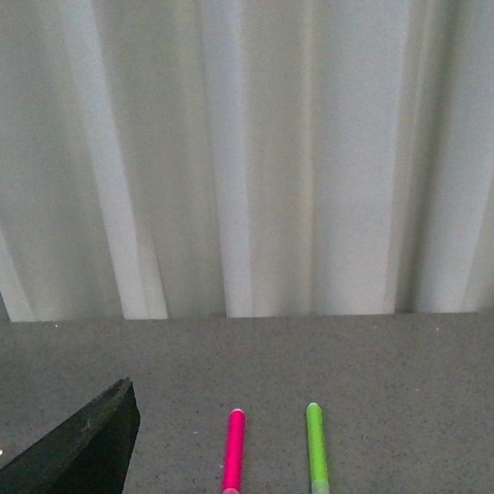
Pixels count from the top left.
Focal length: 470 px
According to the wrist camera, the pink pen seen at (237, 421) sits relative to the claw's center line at 28.2 centimeters down.
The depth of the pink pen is 47.4 centimeters.
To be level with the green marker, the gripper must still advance 24.3 centimeters.
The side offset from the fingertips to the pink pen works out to 5.5 centimeters to the left.
